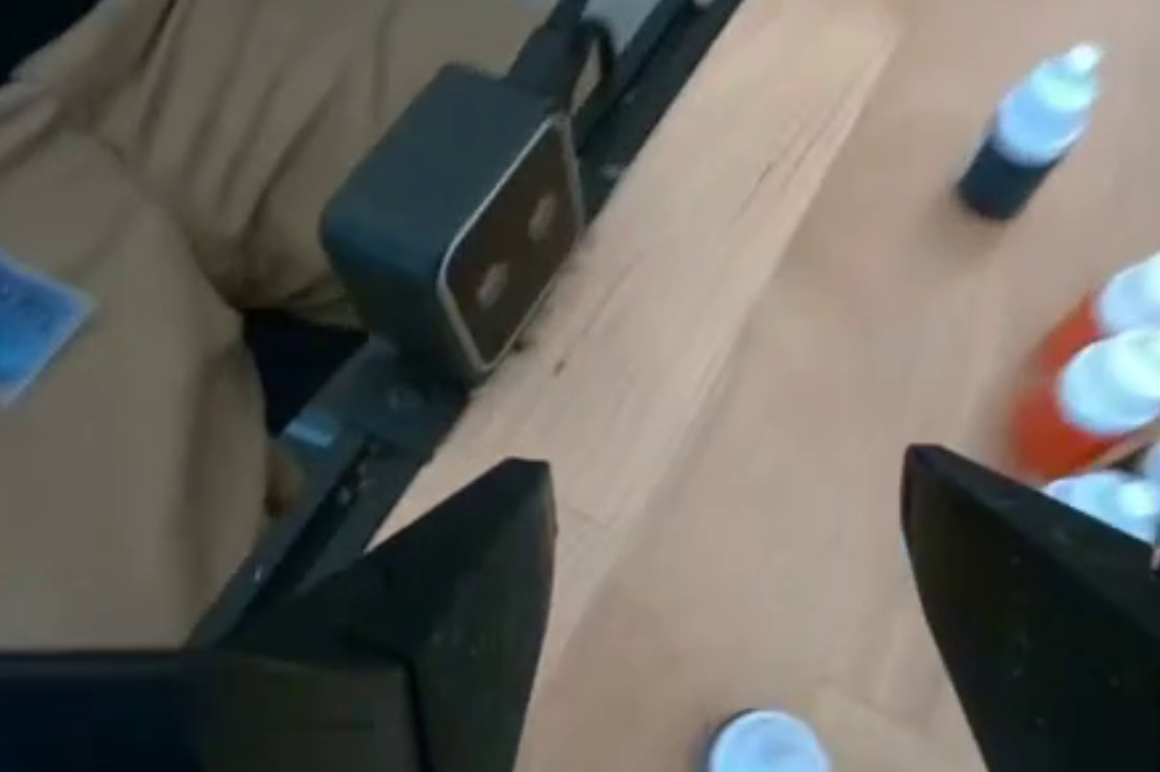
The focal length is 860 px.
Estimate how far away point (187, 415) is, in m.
0.445
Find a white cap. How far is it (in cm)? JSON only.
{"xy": [765, 760], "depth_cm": 12.3}
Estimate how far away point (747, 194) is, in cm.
21.6
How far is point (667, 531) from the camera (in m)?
0.178
